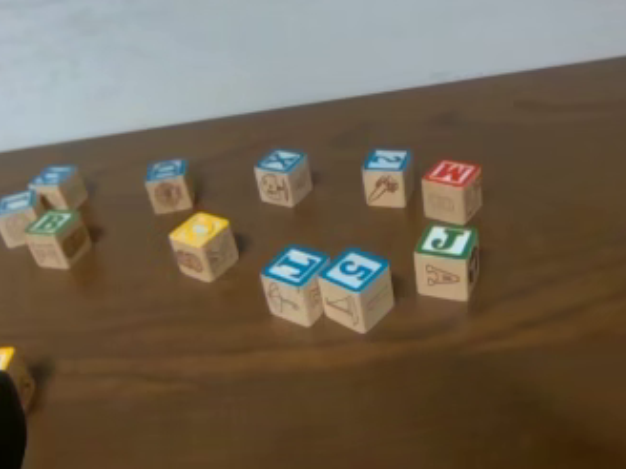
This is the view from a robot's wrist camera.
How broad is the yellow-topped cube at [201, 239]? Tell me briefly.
Around 3.8 cm across.
